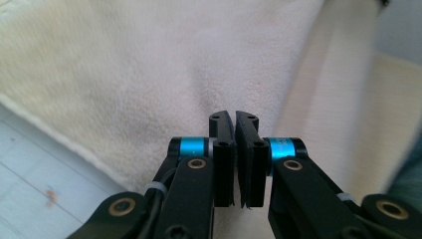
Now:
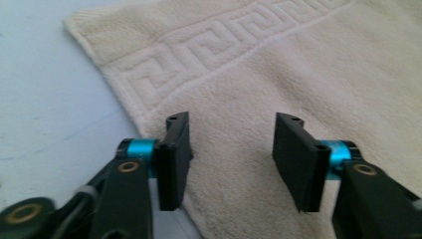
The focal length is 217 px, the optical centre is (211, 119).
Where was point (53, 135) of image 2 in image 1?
out of view
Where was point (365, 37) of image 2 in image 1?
out of view
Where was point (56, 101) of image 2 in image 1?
out of view
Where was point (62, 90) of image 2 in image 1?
out of view
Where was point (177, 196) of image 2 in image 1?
on the gripper
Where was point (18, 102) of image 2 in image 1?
out of view
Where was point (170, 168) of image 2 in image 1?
on the gripper
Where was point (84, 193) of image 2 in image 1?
on the gripper
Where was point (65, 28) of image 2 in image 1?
out of view
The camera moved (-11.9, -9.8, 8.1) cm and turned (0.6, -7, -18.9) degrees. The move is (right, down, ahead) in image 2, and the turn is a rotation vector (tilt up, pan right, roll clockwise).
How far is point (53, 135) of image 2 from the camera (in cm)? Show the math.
Match in image 1: out of view, so can't triangulate
Estimated depth ≈ 10.7 cm
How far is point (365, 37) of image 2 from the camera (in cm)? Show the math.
Match in image 1: out of view, so can't triangulate
Estimated depth ≈ 18.6 cm
